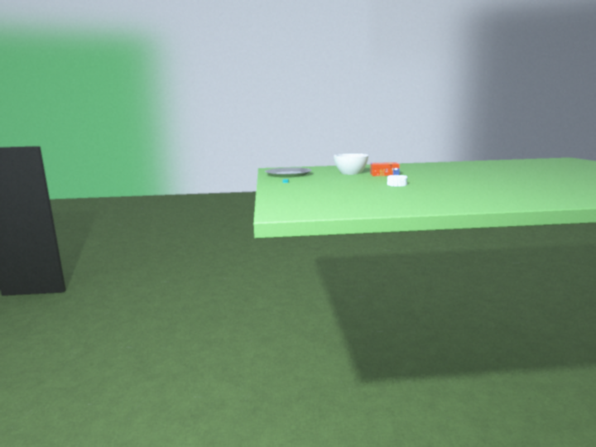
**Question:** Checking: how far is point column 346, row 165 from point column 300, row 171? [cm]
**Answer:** 16.4

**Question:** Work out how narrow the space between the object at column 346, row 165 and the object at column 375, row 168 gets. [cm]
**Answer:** 1.3

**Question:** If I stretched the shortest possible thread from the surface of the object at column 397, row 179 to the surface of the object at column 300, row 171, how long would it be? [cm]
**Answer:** 27.2

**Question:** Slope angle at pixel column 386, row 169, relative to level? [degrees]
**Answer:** 90

